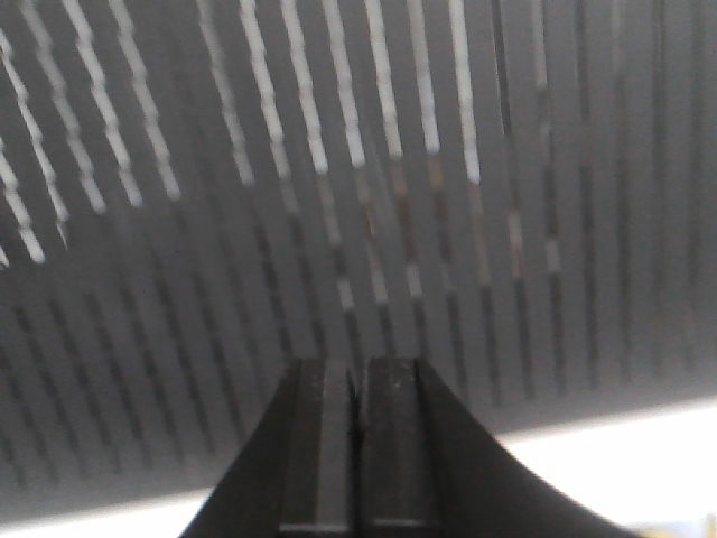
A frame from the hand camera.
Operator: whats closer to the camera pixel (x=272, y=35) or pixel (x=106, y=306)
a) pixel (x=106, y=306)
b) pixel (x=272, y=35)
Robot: b
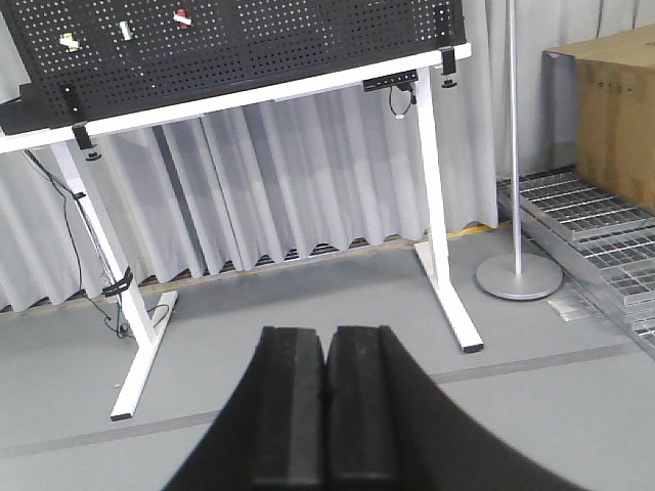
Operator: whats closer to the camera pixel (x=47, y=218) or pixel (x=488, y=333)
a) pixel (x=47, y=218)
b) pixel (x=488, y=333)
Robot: b
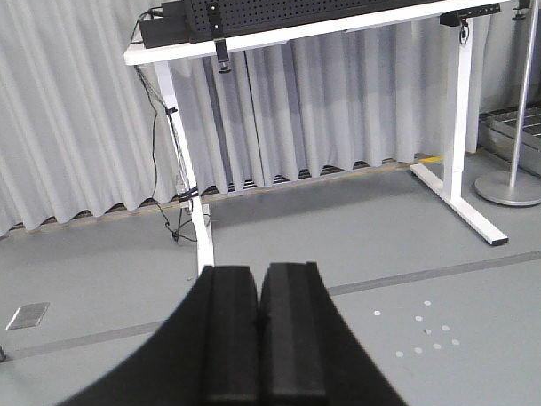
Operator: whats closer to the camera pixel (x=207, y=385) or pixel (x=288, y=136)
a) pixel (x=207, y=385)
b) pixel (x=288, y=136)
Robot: a
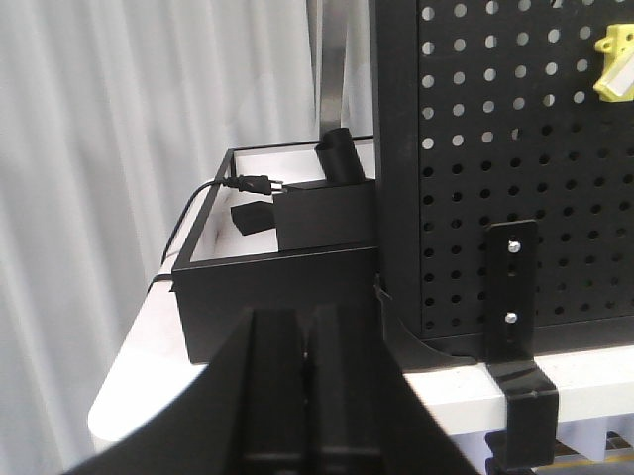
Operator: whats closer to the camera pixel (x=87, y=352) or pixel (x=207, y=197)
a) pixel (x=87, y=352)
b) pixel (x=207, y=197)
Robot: b
